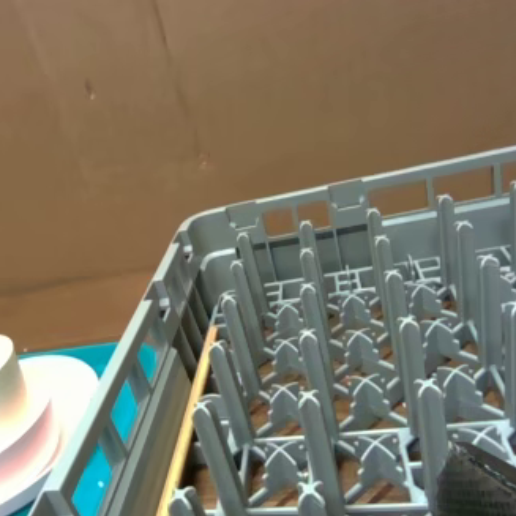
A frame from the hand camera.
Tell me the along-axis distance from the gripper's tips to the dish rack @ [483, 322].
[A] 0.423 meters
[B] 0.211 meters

[B]

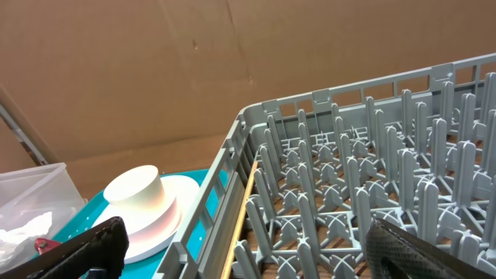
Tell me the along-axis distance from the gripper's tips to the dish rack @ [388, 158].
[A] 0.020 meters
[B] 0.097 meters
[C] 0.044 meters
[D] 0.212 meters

[D]

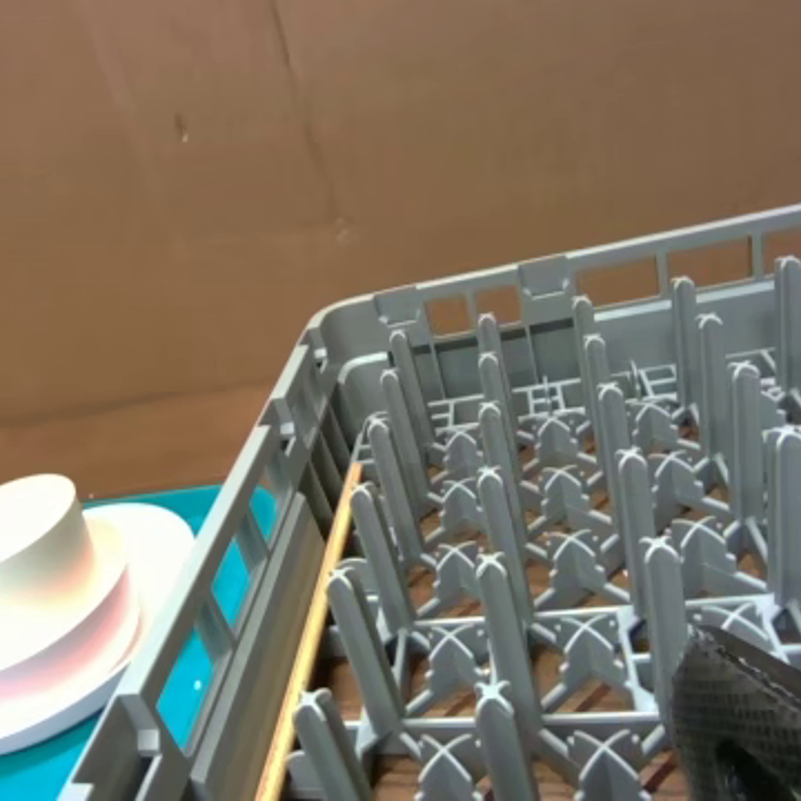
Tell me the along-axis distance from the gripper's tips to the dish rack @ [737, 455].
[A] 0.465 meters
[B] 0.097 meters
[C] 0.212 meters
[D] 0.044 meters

[C]

